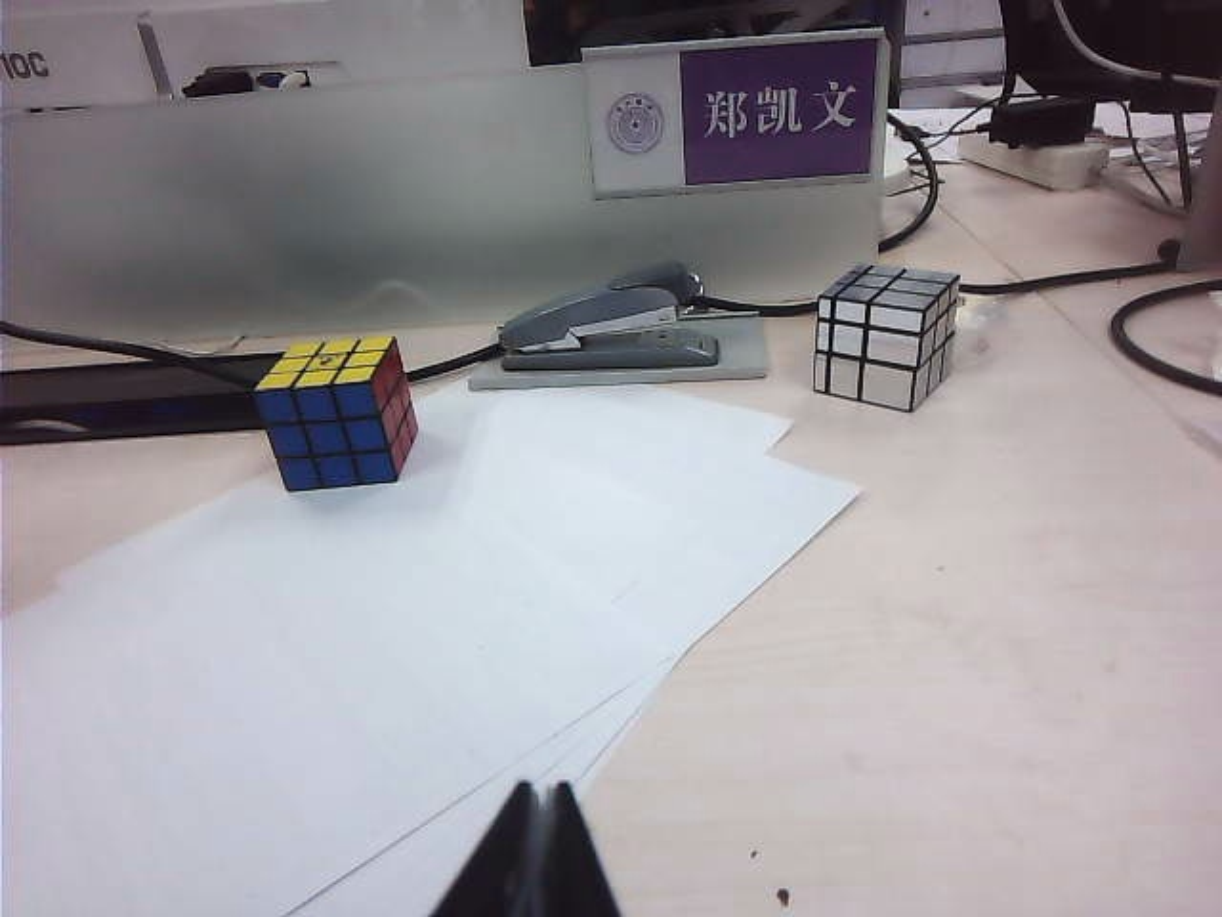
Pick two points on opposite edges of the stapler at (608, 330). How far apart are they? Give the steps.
Real span ≈ 5.0 cm
Opposite edges: (606, 284), (610, 368)
Apparent span = √((610 - 606)² + (368 - 284)²) = 84 px
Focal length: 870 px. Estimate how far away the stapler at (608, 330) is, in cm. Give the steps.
Depth = focal length × real span / apparent span = 870 × 5.0 / 84 = 51.8 cm
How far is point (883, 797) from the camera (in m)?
0.260
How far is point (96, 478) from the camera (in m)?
0.472
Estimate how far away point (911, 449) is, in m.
0.427
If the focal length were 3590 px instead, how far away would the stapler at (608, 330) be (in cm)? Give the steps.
Depth = focal length × real span / apparent span = 3590 × 5.0 / 84 = 213.7 cm
